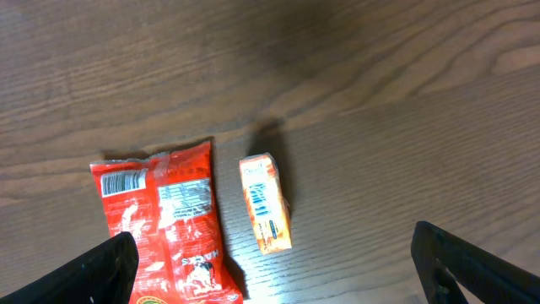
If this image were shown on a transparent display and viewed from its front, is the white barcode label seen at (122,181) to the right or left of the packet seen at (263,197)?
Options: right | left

left

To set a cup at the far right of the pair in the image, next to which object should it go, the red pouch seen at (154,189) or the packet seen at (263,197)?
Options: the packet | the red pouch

the packet

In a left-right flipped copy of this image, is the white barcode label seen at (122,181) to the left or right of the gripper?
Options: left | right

right

